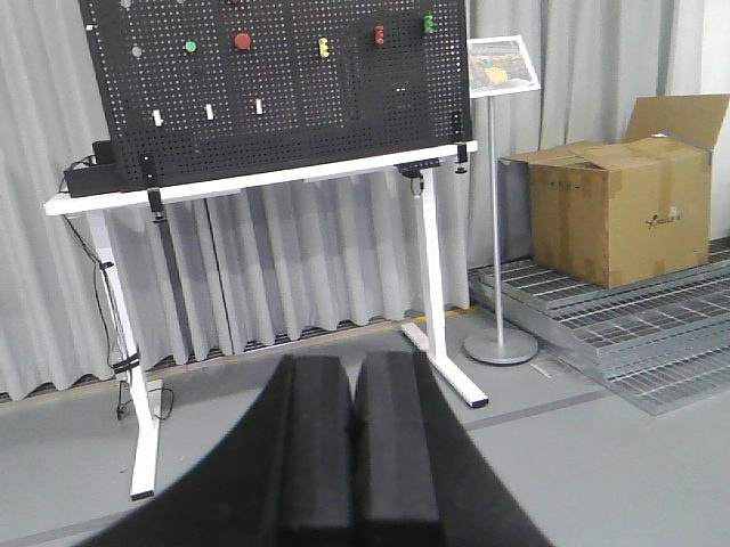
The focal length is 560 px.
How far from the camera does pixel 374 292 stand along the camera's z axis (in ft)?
8.203

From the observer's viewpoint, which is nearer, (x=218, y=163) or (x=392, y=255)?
(x=218, y=163)

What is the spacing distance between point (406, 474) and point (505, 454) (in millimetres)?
1670

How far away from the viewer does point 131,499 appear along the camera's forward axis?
157.6 cm

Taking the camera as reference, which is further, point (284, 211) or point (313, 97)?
point (284, 211)

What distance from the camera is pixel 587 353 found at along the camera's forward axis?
1.925m

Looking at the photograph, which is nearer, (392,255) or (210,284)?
(210,284)

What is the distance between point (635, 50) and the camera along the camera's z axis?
8.299ft

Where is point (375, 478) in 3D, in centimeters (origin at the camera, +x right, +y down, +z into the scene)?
(0.3, 3.3, 8.1)

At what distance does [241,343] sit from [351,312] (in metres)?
0.492

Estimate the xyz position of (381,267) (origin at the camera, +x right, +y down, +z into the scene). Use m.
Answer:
(0.124, 0.077, 2.460)

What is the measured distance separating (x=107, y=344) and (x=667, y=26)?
2751 mm

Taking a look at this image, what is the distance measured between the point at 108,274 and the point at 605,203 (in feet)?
5.557

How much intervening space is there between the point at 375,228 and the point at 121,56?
50.73 inches

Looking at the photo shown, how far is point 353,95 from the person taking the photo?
1.553 metres

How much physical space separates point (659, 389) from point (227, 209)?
1625 millimetres

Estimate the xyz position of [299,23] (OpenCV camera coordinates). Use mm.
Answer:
(-139, -587, 1469)

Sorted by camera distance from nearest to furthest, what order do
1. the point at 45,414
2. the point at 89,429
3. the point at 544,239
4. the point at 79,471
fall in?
the point at 79,471 < the point at 89,429 < the point at 45,414 < the point at 544,239

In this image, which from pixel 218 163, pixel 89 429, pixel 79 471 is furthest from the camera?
pixel 89 429

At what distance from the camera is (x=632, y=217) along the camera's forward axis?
2.085 meters

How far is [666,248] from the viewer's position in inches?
85.51

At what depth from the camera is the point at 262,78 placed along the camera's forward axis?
4.847ft

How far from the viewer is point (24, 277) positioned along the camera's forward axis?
2.081m
